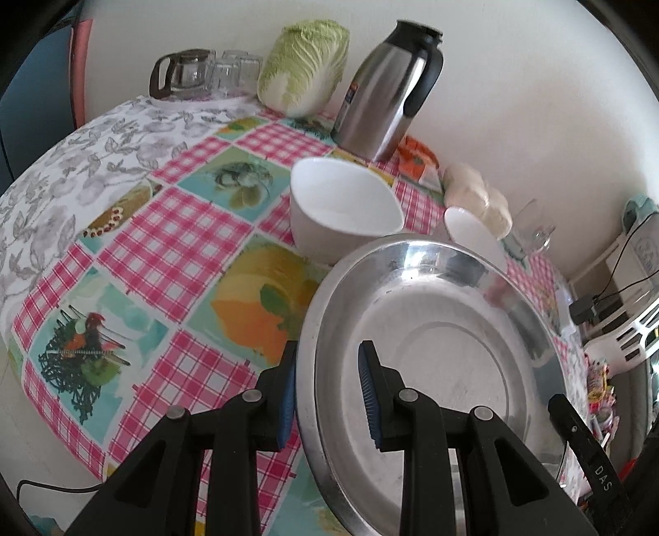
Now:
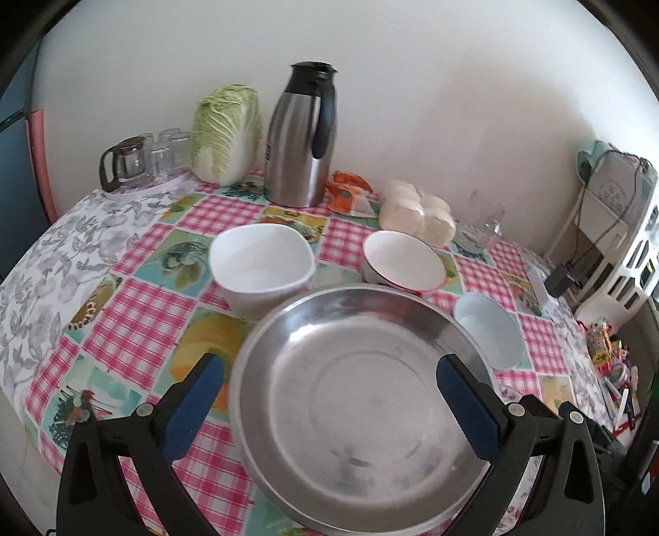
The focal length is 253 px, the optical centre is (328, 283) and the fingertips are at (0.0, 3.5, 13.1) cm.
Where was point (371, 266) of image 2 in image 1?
[450, 238]
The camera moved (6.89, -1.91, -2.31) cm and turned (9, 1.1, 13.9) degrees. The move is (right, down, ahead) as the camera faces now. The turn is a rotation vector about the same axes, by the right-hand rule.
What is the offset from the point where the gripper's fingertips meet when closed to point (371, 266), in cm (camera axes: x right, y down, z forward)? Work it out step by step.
Same point in image 1: (450, 238)
Lens distortion: too large to triangulate
Estimated depth ≈ 27.4 cm
Right of the camera = (x − centre x) × depth ÷ focal length = (371 − 328) × 27.4 ÷ 253 = 4.7 cm
Down from the camera = (y − centre y) × depth ÷ focal length = (266 − 283) × 27.4 ÷ 253 = -1.8 cm
From the fingertips = (right, down, depth) − fingertips = (4.7, -1.8, 27.4) − (0.0, 3.5, 13.1) = (4.7, -5.3, 14.3) cm
Between the fingers? no
